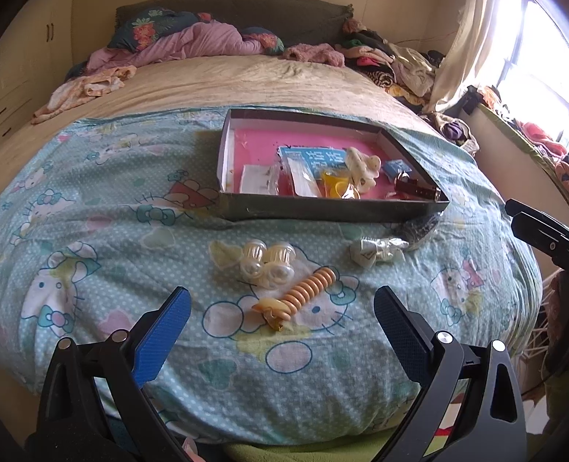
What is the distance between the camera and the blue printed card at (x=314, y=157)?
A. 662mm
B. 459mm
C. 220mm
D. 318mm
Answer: D
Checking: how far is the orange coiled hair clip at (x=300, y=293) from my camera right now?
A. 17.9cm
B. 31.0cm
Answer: A
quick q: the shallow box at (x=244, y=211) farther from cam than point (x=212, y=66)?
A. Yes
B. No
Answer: B
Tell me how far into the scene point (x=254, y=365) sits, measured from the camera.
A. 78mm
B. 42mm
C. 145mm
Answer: C
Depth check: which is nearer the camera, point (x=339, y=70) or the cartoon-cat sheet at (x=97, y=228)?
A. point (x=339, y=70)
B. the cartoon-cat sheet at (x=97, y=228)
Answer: B
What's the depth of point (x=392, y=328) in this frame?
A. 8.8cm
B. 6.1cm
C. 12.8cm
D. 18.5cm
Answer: A
